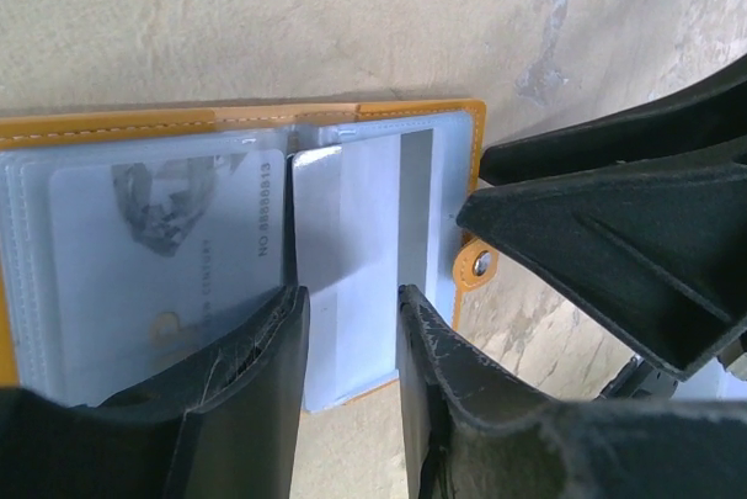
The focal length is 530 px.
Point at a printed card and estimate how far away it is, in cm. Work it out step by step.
Location: (158, 240)
Endpoints: (57, 284), (280, 265)
Size in pixels = √((280 − 57)² + (284 − 265)²) = 224 px
Actual size ≈ 5.2 cm
Depth = focal length × actual size ÷ size in pixels = 530 × 5.2 ÷ 224 = 12.3 cm
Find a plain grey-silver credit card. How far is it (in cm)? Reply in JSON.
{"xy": [348, 240], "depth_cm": 16.0}
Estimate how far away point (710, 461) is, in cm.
3.0
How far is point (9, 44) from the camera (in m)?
0.099
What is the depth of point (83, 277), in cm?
10.8
